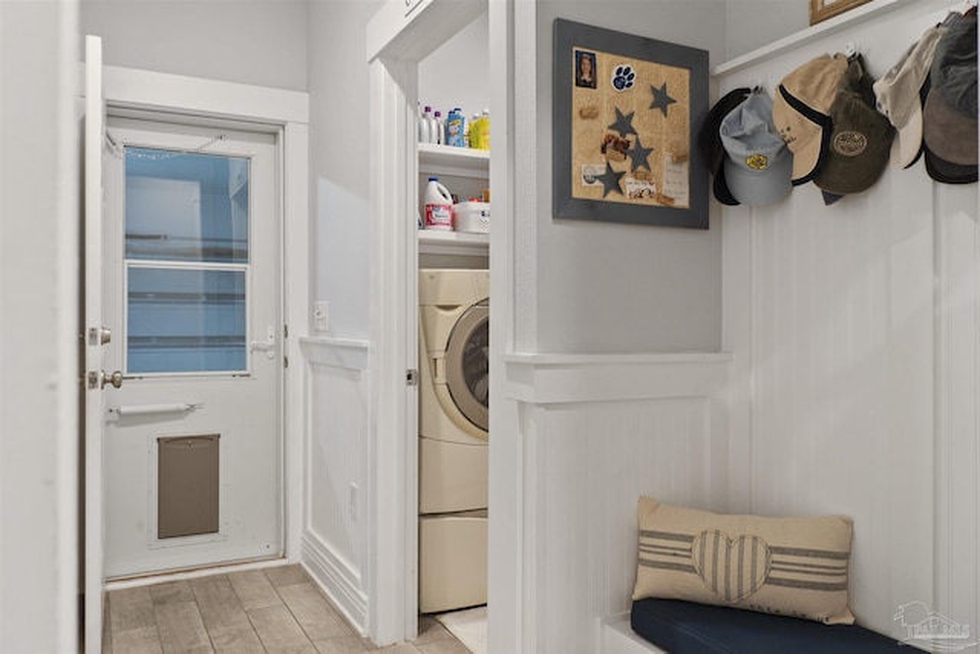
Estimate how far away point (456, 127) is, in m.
3.035
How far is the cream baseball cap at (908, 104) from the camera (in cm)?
146.4
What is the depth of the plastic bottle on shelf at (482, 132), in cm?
306.4
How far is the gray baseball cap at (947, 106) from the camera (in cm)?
136.4
